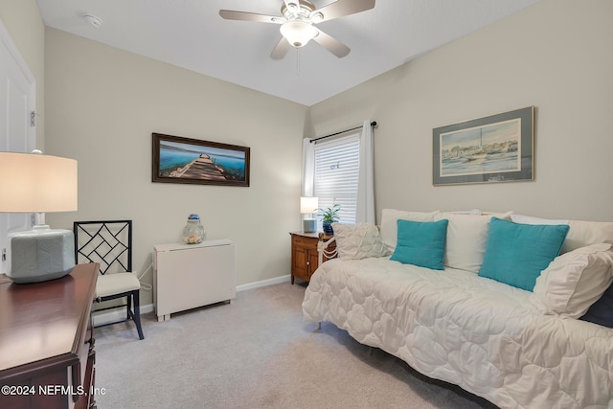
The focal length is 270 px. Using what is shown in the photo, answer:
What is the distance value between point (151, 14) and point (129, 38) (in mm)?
525

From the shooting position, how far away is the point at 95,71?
8.43 ft

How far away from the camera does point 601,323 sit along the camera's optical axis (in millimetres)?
1253

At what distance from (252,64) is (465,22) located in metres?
2.08

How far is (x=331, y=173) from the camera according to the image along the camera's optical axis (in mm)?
3918

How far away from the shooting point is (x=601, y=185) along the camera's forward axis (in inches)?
72.3

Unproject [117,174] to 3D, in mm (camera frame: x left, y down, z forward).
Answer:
(1917, -301, 2703)

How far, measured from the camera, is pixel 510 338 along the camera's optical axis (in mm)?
1306

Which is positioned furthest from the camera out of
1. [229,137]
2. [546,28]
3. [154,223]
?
[229,137]

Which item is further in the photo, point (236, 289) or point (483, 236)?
point (236, 289)

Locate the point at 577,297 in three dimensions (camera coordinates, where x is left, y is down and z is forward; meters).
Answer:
(-1.29, 0.44, 1.27)

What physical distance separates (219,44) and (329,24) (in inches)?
42.9

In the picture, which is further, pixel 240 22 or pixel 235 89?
pixel 235 89

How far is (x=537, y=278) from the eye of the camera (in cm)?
152

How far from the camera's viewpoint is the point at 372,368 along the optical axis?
6.31 feet

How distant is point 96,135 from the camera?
2588 mm

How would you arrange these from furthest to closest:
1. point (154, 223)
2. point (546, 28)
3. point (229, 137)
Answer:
1. point (229, 137)
2. point (154, 223)
3. point (546, 28)

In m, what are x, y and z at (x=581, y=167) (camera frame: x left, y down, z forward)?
(-1.98, -0.27, 1.92)

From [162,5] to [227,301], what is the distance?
2.91 meters

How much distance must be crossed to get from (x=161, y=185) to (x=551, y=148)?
11.8ft

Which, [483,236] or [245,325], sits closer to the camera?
[483,236]

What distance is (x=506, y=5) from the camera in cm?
208

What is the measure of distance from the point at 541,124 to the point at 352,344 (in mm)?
2318
